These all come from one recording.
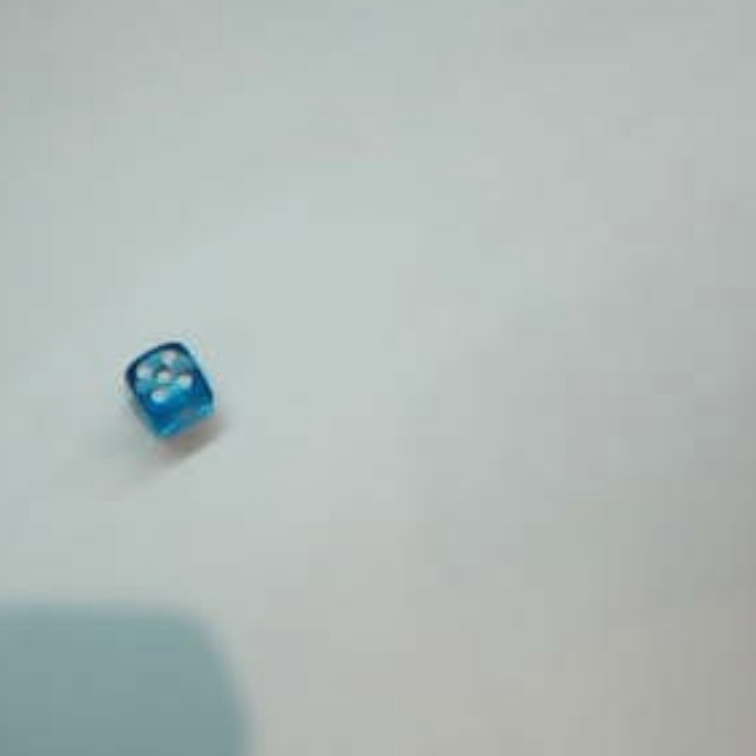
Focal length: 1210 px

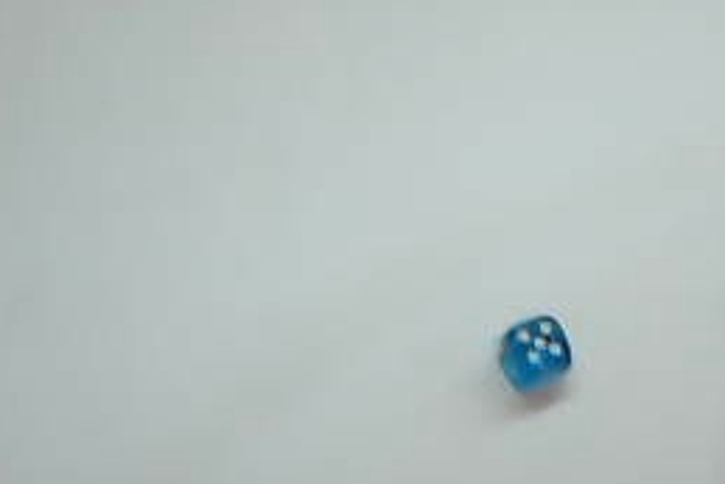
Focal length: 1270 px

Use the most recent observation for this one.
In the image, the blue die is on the right.
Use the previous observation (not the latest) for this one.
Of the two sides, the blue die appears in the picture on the left.
